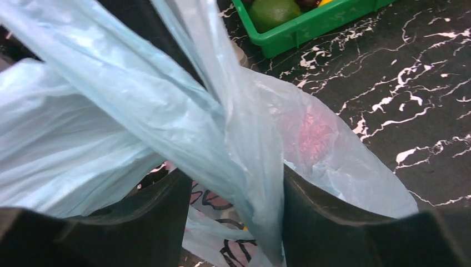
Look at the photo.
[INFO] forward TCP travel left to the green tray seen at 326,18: 25.9 cm
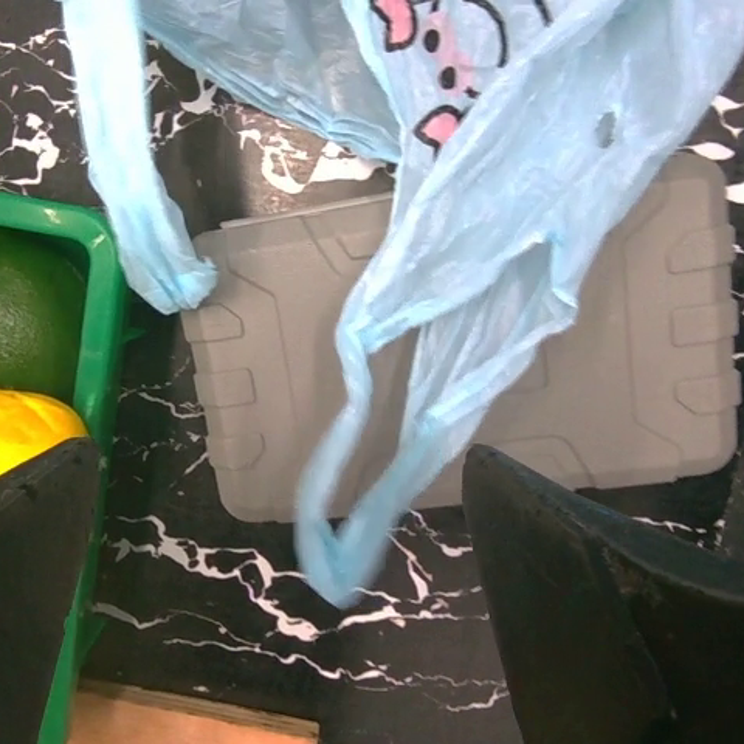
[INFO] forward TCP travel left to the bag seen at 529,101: 9.6 cm
